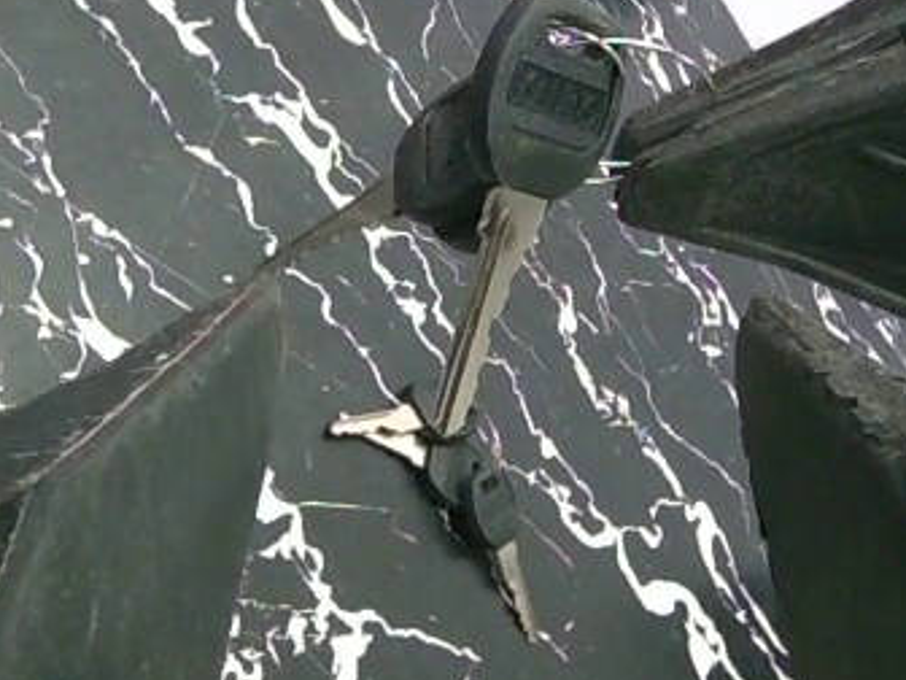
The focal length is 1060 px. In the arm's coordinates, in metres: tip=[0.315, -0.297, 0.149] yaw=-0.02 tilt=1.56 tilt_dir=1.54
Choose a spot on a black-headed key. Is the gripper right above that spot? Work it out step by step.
Black-headed key: at (540, 98)
Spot straight below the gripper: (26, 551)
Error right in the picture ≈ -0.015 m (measured parallel to the ground, though from here the point appears right of the landing spot)
Error up in the picture ≈ 0.019 m
Picture right, in the arm's axes = (cos(yaw), sin(yaw)) = (cos(-0.02), sin(-0.02)) = (1.000, -0.020)
Picture up, in the arm's axes = (-sin(yaw), cos(yaw)) = (0.020, 1.000)
Move = error right × picture right + error up × picture up = -0.015 × (1.000, -0.020) + 0.019 × (0.020, 1.000) = (-0.015, 0.019) m
Target = tip + move = (0.315, -0.297) + (-0.015, 0.019) = (0.300, -0.278) m
Length of the move = √((-0.015)² + 0.019²) = 0.024 m
Lined up (within 0.02 m)? 0.024 ≥ 0.02, so no
